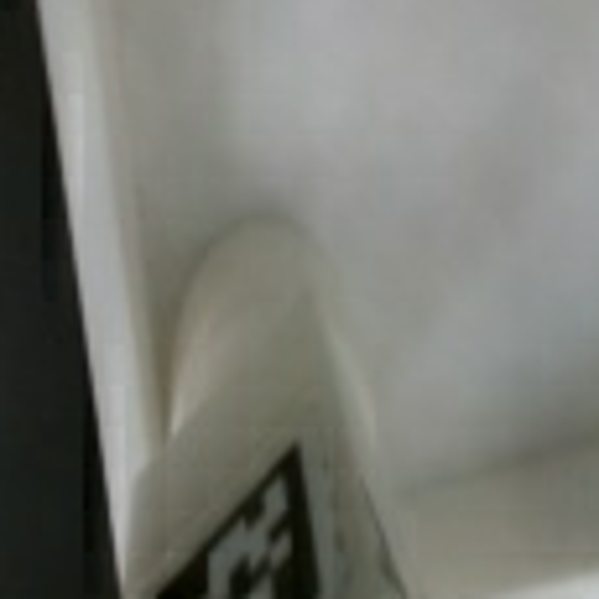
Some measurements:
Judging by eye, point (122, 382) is 121 mm from the camera.
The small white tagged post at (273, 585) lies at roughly 85 mm from the camera.
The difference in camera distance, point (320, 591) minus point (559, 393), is -81 mm.
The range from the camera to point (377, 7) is 143 mm.
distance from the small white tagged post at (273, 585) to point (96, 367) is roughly 45 mm
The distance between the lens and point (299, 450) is 97 mm.
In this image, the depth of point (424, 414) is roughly 159 mm.
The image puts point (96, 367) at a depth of 120 mm.
